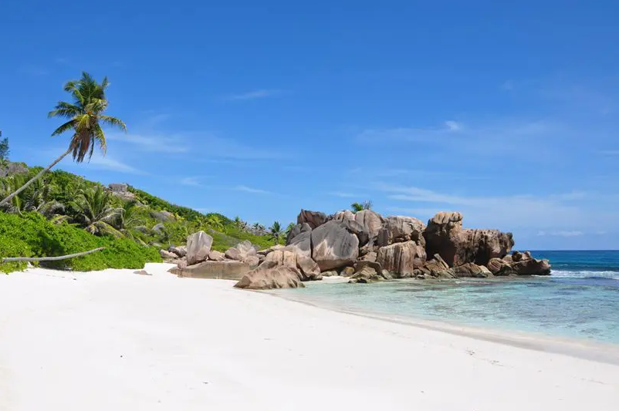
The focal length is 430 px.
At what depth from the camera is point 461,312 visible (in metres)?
16.8

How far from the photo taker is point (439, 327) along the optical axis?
12.8m

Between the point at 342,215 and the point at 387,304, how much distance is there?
2776cm

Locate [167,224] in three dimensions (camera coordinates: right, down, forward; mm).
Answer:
(-20623, 2806, 62074)

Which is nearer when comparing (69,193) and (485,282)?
(485,282)

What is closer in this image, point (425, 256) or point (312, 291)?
point (312, 291)

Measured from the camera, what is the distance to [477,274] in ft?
141

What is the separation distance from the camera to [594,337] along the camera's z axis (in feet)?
39.7

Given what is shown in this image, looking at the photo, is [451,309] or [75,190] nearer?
[451,309]

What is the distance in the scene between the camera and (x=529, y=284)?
33.4 m

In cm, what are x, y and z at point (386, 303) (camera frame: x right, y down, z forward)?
(346, 443, 1963)

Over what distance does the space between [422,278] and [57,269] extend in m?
28.5

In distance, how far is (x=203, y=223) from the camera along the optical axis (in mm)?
75923

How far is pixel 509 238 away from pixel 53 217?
4586 cm

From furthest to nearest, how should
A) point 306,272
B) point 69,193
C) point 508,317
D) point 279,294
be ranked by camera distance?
1. point 69,193
2. point 306,272
3. point 279,294
4. point 508,317

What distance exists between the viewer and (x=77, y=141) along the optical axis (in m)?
24.2

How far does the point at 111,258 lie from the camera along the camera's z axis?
27029 mm

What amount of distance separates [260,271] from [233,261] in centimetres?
561

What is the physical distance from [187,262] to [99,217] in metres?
14.6

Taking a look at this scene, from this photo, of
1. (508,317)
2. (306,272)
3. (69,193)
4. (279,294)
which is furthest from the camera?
(69,193)

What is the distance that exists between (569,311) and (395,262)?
21992 mm

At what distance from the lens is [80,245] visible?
73.5 feet

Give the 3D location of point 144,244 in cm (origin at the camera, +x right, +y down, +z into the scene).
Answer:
(-1764, 422, 4576)
